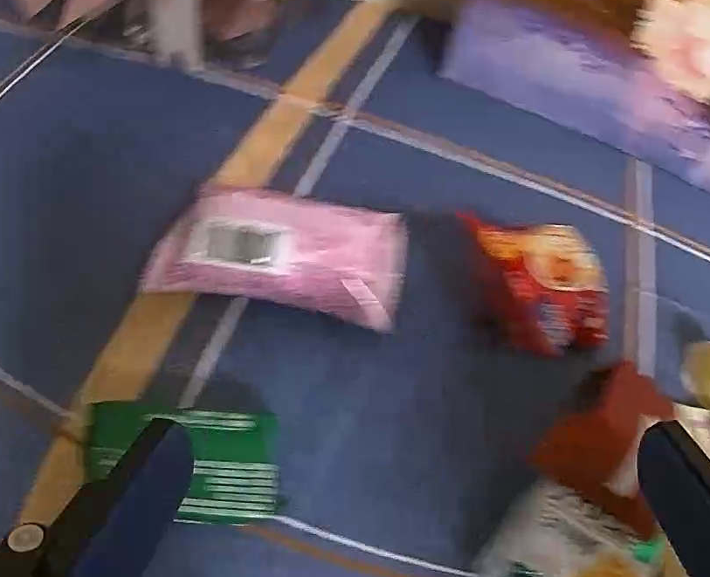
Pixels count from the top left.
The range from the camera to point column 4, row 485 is 18cm.
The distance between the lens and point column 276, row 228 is 22cm.
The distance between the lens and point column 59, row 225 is 25cm.
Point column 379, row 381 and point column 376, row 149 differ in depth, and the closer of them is point column 379, row 381.
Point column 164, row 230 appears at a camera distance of 26cm.
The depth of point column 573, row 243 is 22cm.
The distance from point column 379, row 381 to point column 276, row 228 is 8cm.
